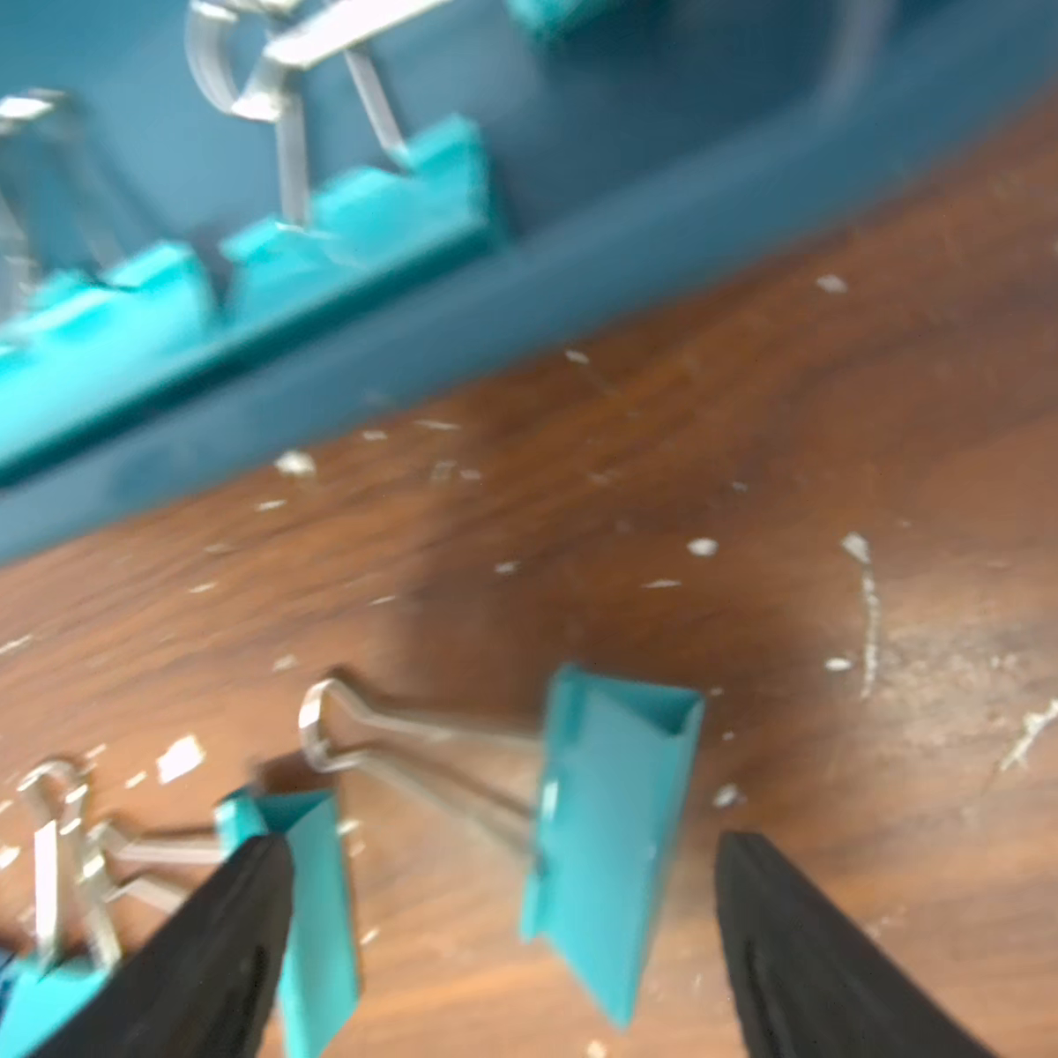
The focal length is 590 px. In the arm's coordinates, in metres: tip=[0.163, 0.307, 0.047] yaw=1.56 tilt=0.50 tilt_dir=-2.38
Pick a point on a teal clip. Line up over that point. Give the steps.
Teal clip: at (613, 843)
Where the gripper would land: (538, 791)
Offset right in the image ≈ 0.016 m
Offset up in the image ≈ -0.002 m
Image right, in the arm's axes = (cos(yaw), sin(yaw)) = (cos(1.56), sin(1.56)) = (0.011, 1.000)
Image up, in the arm's axes = (-sin(yaw), cos(yaw)) = (-1.000, 0.011)
Move = offset right × image right + offset up × image up = 0.016 × (0.011, 1.000) + (-0.002) × (-1.000, 0.011) = (0.002, 0.016) m
New position = tip + move = (0.163, 0.307) + (0.002, 0.016) = (0.165, 0.323) m
Length of the move = √(0.002² + 0.016²) = 0.016 m
Lined up before moving (within 0.02 m)? 0.016 < 0.02, so yes
